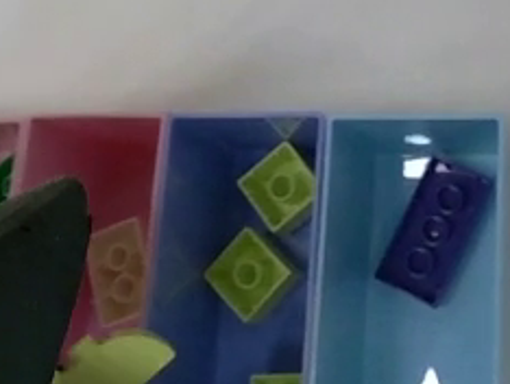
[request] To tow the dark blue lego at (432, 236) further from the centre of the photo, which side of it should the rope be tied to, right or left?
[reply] right
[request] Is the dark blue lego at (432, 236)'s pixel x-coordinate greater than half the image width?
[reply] yes
